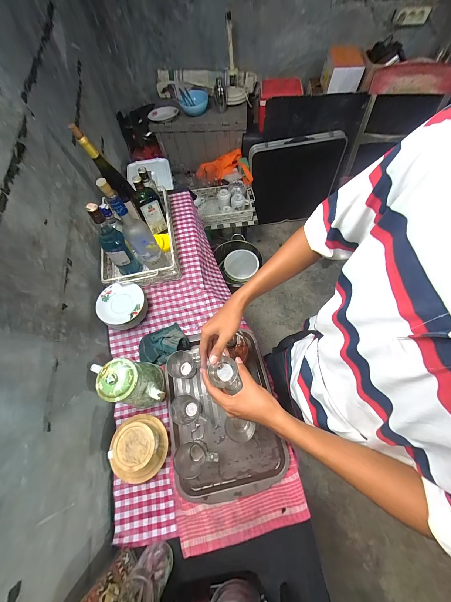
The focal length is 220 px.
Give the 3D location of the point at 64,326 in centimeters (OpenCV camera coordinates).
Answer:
(-41.0, 6.6, 56.7)

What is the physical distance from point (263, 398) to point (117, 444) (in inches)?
16.14

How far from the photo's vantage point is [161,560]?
1.694 ft

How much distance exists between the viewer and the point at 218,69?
139.0 cm

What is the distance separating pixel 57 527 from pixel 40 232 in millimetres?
641

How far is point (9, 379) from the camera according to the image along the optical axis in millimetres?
398

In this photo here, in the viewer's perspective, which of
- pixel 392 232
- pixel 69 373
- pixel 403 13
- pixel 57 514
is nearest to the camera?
pixel 392 232

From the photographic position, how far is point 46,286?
0.535m

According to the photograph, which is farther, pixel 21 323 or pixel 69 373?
pixel 69 373

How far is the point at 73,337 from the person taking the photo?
596 mm

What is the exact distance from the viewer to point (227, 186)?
1426mm

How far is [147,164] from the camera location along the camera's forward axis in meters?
1.286

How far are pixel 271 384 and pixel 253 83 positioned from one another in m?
1.897

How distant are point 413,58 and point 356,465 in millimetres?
1998

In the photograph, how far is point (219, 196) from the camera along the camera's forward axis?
52.97 inches

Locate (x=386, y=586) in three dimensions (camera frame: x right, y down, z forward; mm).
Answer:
(705, 1252, 976)

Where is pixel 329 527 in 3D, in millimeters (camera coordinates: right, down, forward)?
(496, 1079, 1063)

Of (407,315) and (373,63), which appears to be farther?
(373,63)

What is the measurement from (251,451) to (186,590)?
313mm

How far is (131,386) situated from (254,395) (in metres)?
0.304

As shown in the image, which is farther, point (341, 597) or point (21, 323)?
point (341, 597)

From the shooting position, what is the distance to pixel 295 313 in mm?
1560

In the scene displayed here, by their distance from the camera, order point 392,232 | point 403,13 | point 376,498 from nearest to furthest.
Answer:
point 392,232 < point 376,498 < point 403,13
